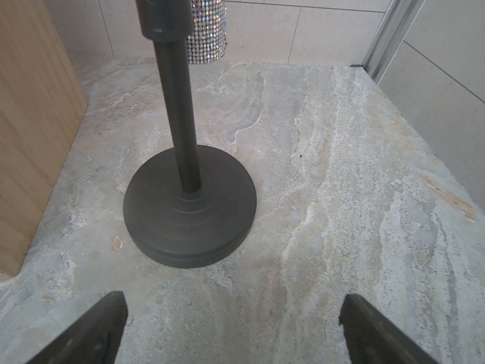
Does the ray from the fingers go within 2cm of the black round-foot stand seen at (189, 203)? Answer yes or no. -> No
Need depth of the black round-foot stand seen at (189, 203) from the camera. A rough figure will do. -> 18cm
